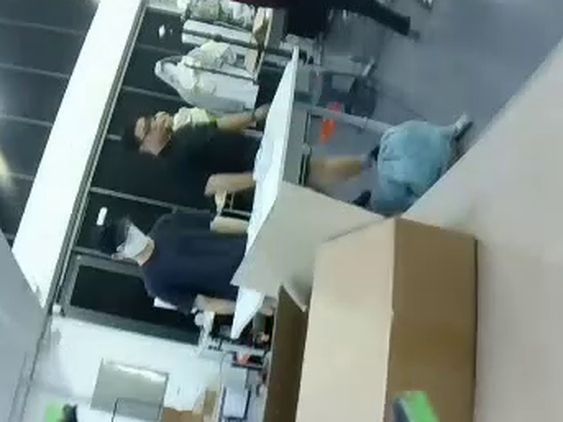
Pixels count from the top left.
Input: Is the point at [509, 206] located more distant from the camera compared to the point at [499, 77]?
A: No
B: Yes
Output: A
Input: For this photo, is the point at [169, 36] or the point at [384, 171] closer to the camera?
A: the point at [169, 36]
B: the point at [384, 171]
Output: B
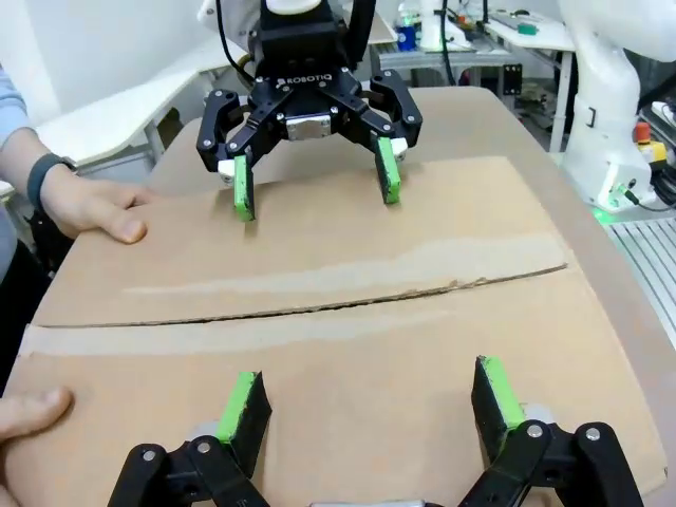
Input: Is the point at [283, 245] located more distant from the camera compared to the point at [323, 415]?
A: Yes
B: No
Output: A
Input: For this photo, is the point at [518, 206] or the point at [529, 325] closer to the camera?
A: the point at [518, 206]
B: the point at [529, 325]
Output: B
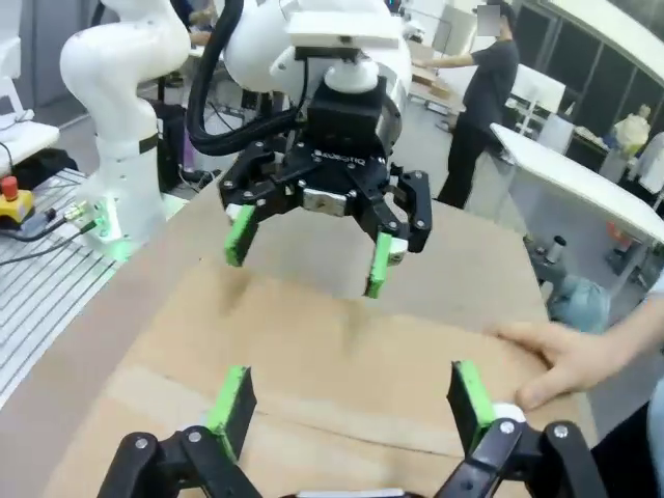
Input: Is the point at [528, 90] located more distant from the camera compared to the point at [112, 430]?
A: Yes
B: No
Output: A
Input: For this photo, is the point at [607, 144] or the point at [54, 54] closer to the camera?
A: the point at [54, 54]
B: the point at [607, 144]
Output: A
